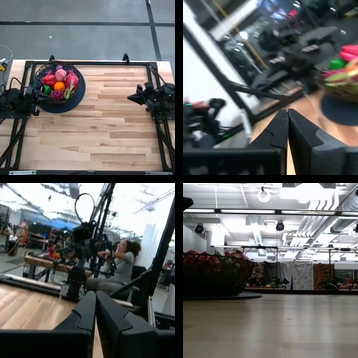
In this image, the depth of the spot at pixel <10, 249> is roughly 5.19 meters.
Of the seated person at pixel <122, 262> and the spot at pixel <94, 246>, the shallower in depth is the spot at pixel <94, 246>.
Between the spot at pixel <30, 256> and the spot at pixel <10, 304>, the nearer to the camera turns out to be the spot at pixel <10, 304>.
The estimated depth of the spot at pixel <8, 253> from the camera is 5.20 meters.
The Euclidean distance from the spot at pixel <8, 253> to the seated person at pixel <122, 262> measures 4.50 meters.
The spot at pixel <94, 246> and the spot at pixel <10, 304> are 0.39 meters apart.
